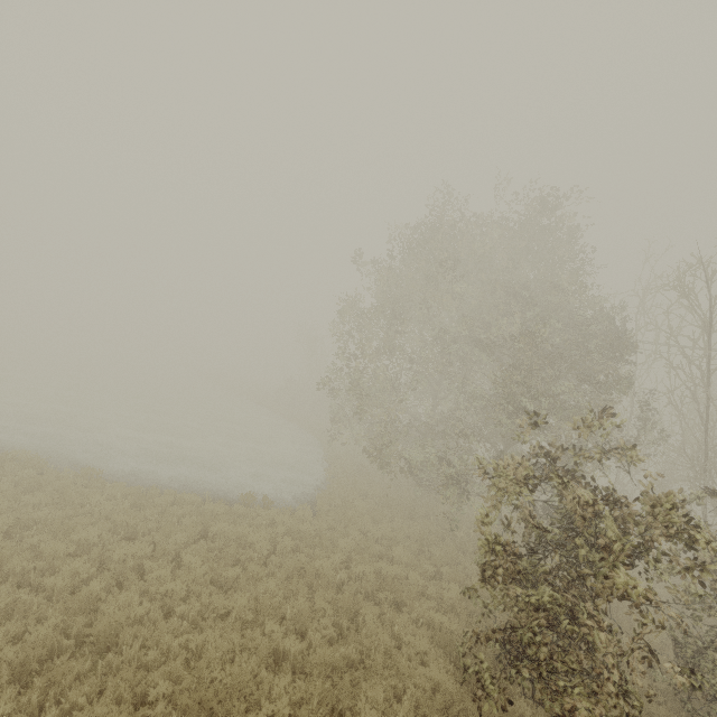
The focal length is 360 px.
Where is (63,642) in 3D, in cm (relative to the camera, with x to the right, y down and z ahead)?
(-502, 483, 609)

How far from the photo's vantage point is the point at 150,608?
732 centimetres

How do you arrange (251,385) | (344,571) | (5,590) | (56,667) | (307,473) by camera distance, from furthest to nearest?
1. (251,385)
2. (307,473)
3. (344,571)
4. (5,590)
5. (56,667)

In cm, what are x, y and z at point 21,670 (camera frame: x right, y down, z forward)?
(-516, 478, 549)

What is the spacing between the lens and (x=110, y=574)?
8305 millimetres

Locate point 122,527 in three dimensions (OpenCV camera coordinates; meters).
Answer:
(-6.36, 4.55, 9.66)

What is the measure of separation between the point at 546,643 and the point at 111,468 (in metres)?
15.4

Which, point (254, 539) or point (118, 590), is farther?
point (254, 539)

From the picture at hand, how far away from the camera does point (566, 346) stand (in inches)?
557

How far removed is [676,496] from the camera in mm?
5523

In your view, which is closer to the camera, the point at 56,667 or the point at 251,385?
the point at 56,667

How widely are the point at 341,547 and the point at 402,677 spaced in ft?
15.5

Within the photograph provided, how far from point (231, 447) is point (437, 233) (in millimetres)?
17223

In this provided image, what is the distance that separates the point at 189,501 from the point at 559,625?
11.2 meters

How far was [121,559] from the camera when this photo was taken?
8250mm

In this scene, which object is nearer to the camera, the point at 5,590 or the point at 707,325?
the point at 5,590

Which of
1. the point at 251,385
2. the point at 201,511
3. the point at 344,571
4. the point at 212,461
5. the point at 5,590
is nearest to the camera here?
the point at 5,590

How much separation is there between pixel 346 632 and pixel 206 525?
18.0ft

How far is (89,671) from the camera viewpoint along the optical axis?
5.94 meters

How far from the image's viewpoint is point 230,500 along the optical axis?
13914 millimetres

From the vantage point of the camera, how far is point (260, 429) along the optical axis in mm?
29750

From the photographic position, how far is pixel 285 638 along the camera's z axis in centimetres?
764
